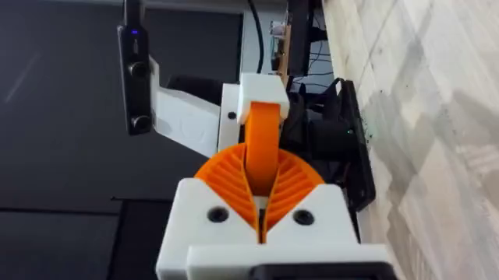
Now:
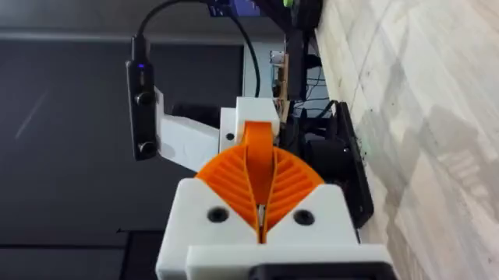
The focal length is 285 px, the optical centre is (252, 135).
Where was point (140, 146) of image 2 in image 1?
[134, 121]
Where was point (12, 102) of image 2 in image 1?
[0, 63]
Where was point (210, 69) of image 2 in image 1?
[207, 38]
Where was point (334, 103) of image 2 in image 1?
[340, 81]
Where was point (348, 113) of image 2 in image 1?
[355, 92]
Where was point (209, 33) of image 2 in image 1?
out of view
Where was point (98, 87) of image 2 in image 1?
[91, 52]
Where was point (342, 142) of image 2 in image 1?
[346, 123]
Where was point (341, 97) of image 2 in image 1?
[347, 75]
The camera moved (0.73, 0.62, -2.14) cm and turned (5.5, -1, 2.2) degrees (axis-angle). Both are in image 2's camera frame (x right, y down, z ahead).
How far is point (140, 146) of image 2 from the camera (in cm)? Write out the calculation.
In image 1: (134, 121)
Lens distortion: small
Corrected for the turn = (134, 121) rotated by (-5.5, 1, -2.2) degrees = (140, 153)
Parallax in y = 153 - 146 = 7 px, too small to triangulate
Depth by eye ≈ 35.0 cm
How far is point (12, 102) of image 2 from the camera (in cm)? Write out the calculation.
In image 1: (0, 63)
Lens distortion: small
Corrected for the turn = (0, 63) rotated by (-5.5, 1, -2.2) degrees = (11, 102)
Parallax in x = 11 - 12 = -1 px, too small to triangulate
Depth by eye ≈ 276.0 cm
